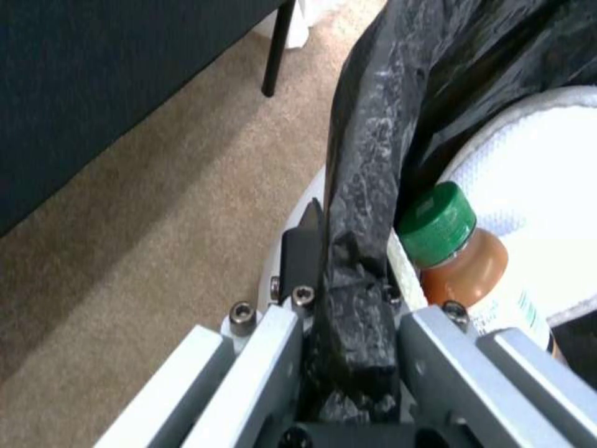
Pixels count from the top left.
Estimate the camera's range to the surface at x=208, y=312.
0.412 m
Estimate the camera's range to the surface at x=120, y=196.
0.429 m
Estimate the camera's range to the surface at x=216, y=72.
0.565 m
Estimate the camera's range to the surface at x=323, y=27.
0.713 m
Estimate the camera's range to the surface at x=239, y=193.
0.491 m
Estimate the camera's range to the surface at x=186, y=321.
0.399 m
